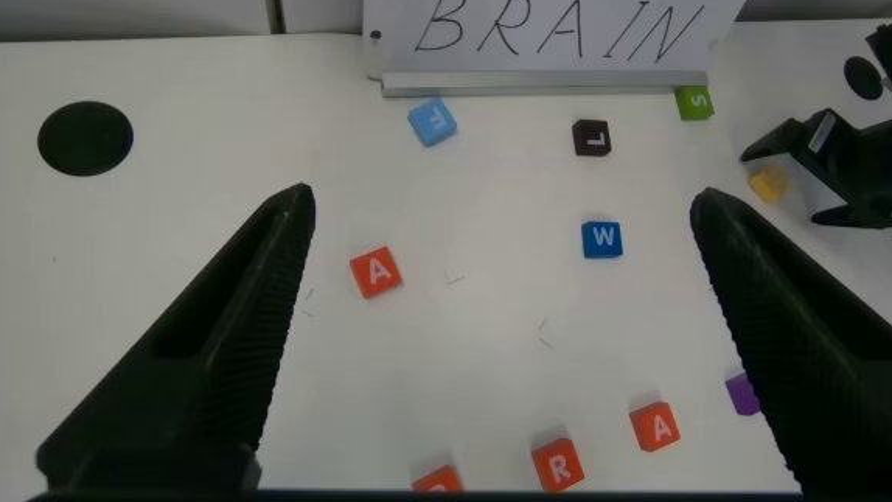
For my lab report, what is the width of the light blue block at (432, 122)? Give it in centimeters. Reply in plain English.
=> The width across the light blue block at (432, 122) works out to 3 cm.
